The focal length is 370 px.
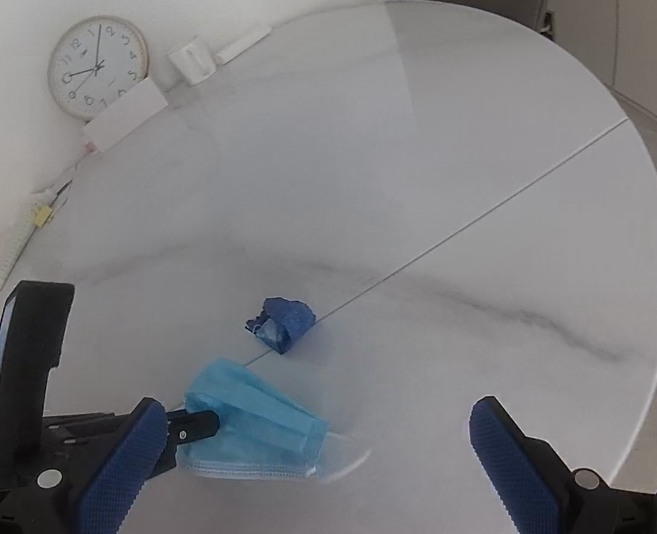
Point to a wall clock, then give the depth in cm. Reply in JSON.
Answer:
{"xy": [97, 67], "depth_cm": 62.6}

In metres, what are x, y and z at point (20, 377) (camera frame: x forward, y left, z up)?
(0.114, 0.135, -0.045)

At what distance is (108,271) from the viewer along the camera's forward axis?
418 mm

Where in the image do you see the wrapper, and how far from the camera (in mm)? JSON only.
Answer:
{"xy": [280, 322], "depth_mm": 259}

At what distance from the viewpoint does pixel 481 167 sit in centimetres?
30.9

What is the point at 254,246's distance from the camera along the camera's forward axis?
13.51 inches

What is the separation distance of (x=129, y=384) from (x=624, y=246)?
0.45 metres

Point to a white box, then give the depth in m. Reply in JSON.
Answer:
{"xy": [126, 112], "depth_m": 0.673}

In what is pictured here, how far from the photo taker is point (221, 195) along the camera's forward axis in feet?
1.35

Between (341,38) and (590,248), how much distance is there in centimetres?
57.4

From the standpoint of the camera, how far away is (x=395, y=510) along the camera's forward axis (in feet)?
0.59

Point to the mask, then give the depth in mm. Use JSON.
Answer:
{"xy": [258, 418], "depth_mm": 221}

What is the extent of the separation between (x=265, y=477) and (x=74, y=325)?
1.111 ft

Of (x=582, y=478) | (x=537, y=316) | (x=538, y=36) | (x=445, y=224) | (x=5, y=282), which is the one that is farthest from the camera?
(x=5, y=282)

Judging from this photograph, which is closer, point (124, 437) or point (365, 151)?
point (124, 437)

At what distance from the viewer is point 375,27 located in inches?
23.02

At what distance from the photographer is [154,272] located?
37.8 cm

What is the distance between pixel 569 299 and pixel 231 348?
0.855 feet

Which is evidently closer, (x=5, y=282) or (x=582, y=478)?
(x=582, y=478)

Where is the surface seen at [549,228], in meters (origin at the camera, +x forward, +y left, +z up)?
(0.252, -0.173, 0.033)

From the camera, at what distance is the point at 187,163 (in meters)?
0.49
